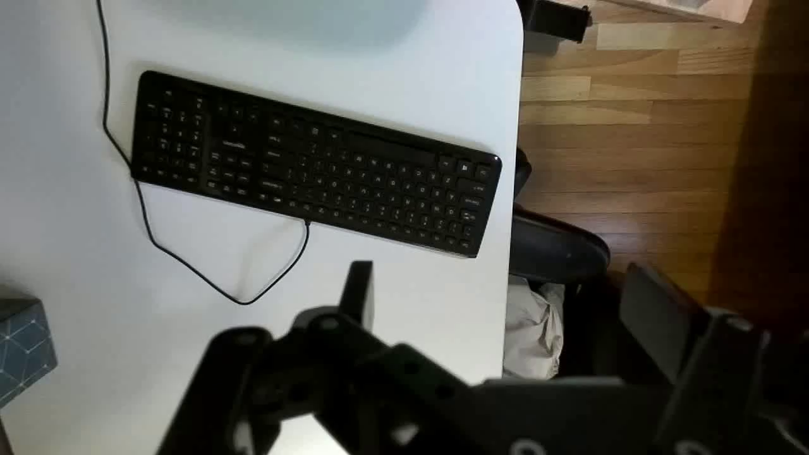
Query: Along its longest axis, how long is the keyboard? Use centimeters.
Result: 45cm
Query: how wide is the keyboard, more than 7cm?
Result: yep
